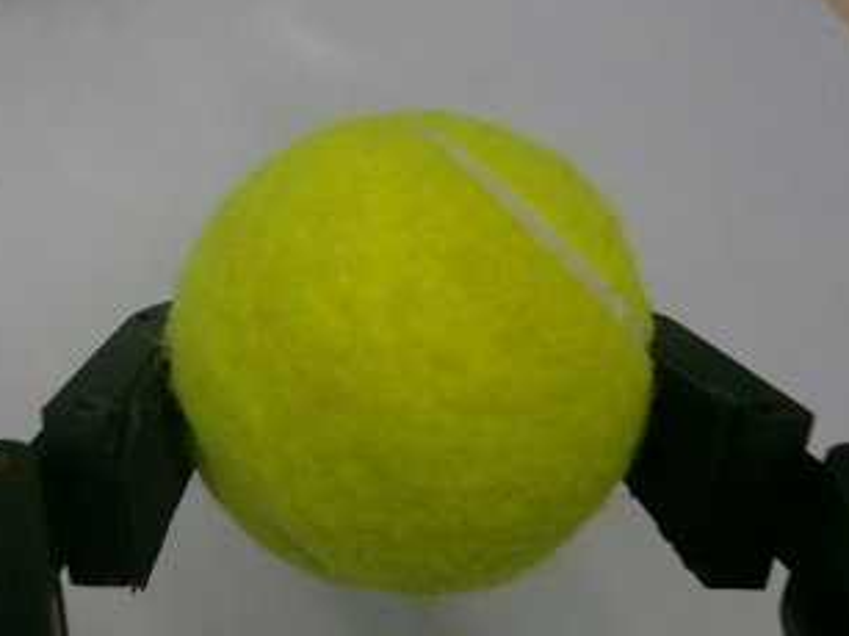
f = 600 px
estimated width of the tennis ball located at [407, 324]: 0.058 m
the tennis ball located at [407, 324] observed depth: 0.062 m
